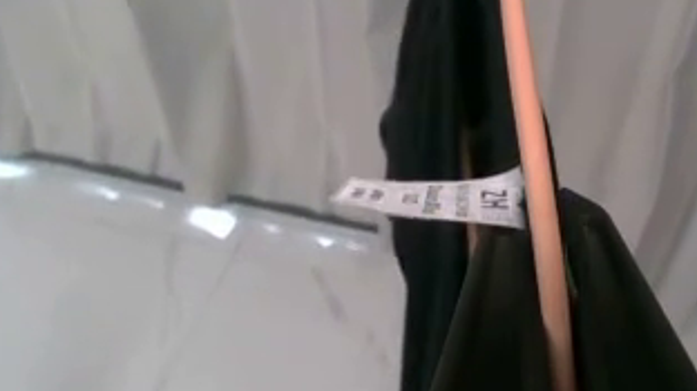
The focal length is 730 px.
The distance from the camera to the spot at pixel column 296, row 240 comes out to one hundred forty-nine centimetres.
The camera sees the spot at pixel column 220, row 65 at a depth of one hundred thirty-five centimetres.
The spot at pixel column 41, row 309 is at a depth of one hundred forty-one centimetres.
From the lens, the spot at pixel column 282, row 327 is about one hundred thirty-five centimetres away.
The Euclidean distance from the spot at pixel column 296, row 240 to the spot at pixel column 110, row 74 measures forty-five centimetres.
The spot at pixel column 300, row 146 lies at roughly one hundred forty-two centimetres from the camera.
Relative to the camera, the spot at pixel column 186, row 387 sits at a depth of one hundred twenty-eight centimetres.
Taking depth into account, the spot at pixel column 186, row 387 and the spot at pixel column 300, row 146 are forty-eight centimetres apart.
